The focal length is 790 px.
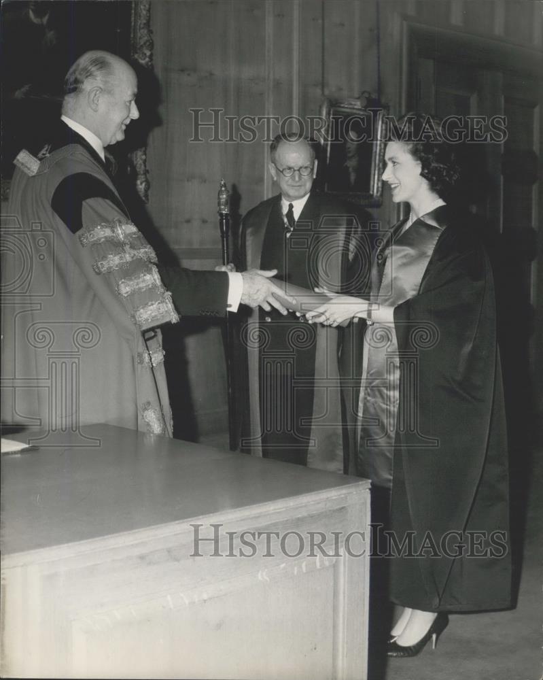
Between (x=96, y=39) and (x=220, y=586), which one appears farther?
(x=96, y=39)

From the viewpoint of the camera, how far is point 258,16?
4.85m

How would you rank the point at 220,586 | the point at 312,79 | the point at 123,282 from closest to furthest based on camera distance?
the point at 220,586
the point at 123,282
the point at 312,79

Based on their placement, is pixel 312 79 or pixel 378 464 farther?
pixel 312 79

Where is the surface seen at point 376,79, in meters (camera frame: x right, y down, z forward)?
(0.74, -1.83, 5.55)

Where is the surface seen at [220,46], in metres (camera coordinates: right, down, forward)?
(-0.30, -1.75, 4.70)

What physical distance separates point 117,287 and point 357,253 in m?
1.86

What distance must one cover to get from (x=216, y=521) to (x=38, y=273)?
5.37 ft

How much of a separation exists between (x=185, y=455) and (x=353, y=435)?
1.93 m

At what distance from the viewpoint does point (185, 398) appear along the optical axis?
4.68 metres

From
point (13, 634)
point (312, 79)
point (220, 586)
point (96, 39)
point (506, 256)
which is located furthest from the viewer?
point (506, 256)

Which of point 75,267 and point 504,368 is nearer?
point 75,267

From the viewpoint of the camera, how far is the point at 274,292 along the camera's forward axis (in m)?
3.22

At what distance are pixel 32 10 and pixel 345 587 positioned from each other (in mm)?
3358

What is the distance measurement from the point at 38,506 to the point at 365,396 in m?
1.94

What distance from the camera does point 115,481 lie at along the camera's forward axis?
63.4 inches

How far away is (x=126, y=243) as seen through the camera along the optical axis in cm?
267

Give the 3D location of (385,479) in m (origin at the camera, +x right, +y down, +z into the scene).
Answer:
(0.45, 0.55, 3.13)

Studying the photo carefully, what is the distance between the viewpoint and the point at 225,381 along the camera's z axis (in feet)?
15.7

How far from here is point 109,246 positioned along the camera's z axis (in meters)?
2.64

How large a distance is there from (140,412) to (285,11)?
3.28 m

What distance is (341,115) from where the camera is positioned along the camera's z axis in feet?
17.4

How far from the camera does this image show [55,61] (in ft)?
12.8
